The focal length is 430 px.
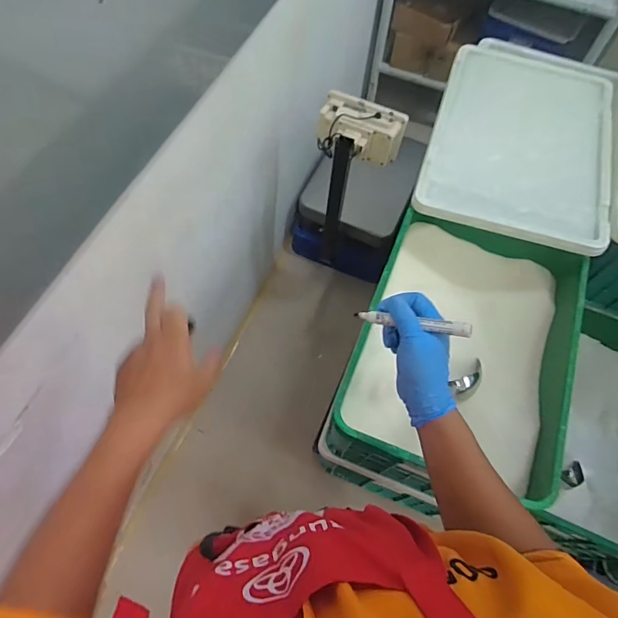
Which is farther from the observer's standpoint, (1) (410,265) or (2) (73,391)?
(1) (410,265)

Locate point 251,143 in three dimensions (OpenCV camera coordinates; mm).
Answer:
(-165, -473, 1230)

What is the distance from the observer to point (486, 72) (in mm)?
1224

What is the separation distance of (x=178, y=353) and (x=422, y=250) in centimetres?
82.5

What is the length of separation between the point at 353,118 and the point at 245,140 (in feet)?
1.004

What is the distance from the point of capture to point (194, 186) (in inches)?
40.45

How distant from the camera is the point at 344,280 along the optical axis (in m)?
1.914

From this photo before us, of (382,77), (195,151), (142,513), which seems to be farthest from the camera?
(382,77)

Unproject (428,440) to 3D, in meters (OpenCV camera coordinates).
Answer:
(0.139, 0.153, 0.502)

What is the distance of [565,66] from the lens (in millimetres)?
1229

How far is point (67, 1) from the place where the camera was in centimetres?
51.1

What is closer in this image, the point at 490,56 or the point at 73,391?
the point at 73,391

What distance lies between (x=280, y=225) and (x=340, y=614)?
155.3 centimetres

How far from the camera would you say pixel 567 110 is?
116.0 centimetres

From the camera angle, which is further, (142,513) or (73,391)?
(142,513)

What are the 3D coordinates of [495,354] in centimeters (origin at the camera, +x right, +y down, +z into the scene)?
(47.2, 11.6, 108.6)

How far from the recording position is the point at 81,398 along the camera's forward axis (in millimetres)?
784

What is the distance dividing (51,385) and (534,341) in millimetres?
1054

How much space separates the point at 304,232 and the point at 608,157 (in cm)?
101.2

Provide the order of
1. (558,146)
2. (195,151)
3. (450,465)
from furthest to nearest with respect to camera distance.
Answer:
(558,146) > (195,151) > (450,465)

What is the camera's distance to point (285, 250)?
1828mm

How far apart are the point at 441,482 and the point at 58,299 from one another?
2.090 feet

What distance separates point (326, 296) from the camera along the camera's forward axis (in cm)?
193.7
